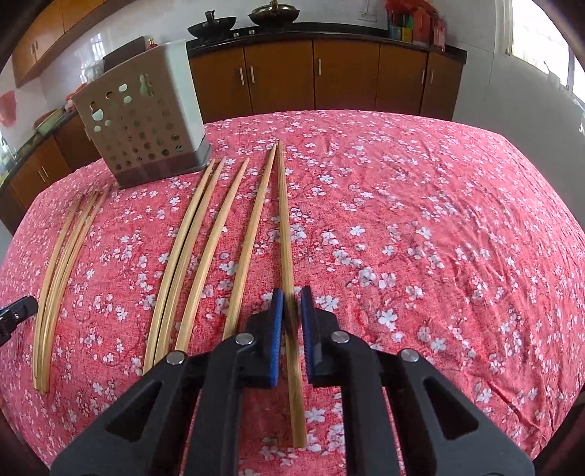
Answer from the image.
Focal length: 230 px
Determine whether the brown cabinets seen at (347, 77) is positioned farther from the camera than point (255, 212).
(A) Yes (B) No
(A) Yes
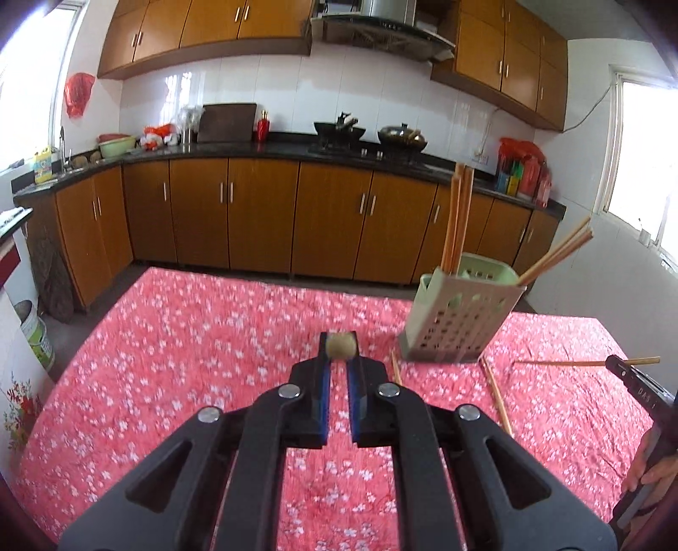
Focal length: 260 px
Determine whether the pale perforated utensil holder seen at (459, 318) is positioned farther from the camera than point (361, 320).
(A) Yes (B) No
(B) No
